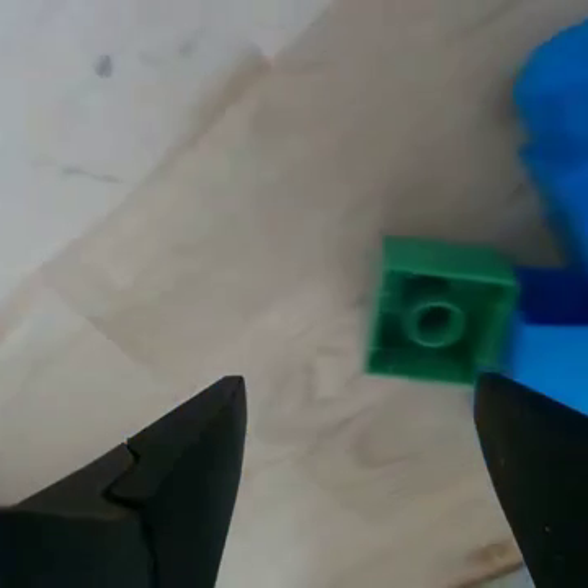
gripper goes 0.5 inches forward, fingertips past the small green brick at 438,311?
no

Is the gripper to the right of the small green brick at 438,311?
no

